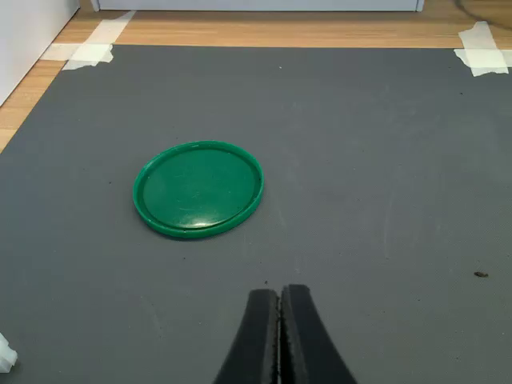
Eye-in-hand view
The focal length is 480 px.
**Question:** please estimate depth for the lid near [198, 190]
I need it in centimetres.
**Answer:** Depth: 32.7 cm.

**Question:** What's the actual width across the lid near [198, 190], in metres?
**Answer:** 0.086 m

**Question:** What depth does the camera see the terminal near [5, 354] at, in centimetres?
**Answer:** It's about 24.2 cm away.

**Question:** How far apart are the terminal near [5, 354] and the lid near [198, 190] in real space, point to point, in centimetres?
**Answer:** Best guess: 14.5 cm.

